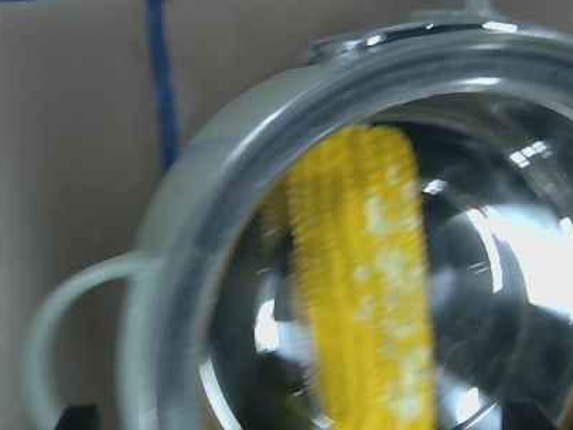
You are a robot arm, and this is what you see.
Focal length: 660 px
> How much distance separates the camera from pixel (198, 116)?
32.9 cm.
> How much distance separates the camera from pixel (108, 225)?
32.8 cm.
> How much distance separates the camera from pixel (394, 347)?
27.8 cm.
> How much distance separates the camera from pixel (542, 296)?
33.1 cm.
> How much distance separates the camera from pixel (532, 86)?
23.5 cm.
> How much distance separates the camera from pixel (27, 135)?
31.3 cm.
